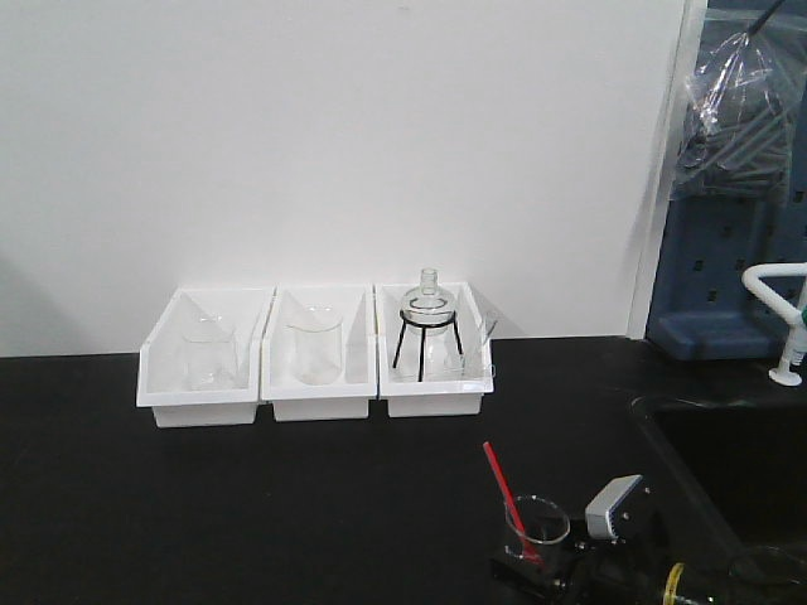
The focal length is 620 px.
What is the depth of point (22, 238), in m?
0.941
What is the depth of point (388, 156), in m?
0.938
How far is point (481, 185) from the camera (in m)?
0.962
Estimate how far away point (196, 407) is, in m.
0.834
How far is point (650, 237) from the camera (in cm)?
101.4
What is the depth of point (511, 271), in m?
1.026
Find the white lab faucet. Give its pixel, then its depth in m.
(784, 374), 0.945 m
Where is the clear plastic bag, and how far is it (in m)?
(738, 132), 0.877 m
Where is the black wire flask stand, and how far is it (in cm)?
(421, 343), 103.7 cm
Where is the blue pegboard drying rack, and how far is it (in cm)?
(704, 309), 106.0 cm
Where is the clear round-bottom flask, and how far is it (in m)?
(429, 310), 0.895 m
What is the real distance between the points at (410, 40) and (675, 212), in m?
0.486
